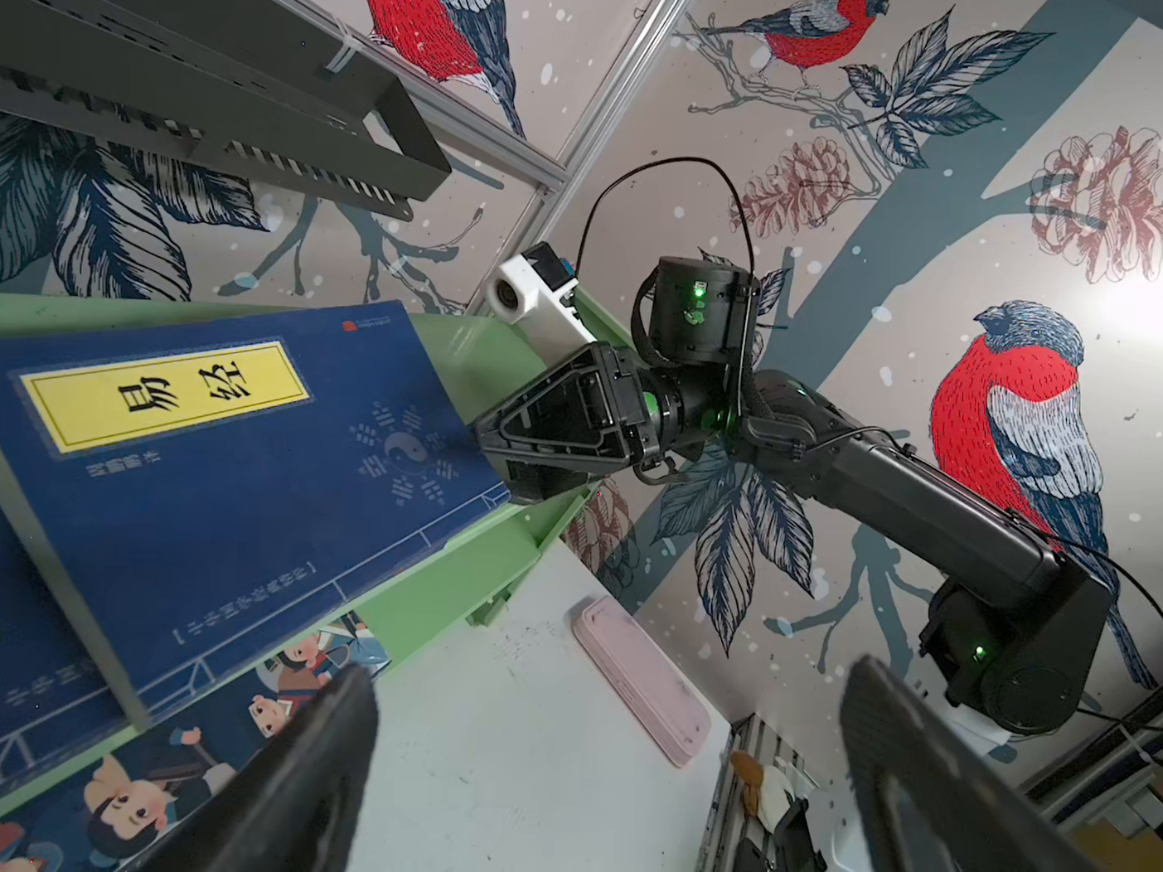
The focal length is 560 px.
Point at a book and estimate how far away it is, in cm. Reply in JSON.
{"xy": [229, 469], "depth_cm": 21.4}
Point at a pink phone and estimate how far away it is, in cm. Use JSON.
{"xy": [648, 683], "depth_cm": 70.3}
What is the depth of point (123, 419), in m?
0.198
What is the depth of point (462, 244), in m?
0.863
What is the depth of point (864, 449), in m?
0.376
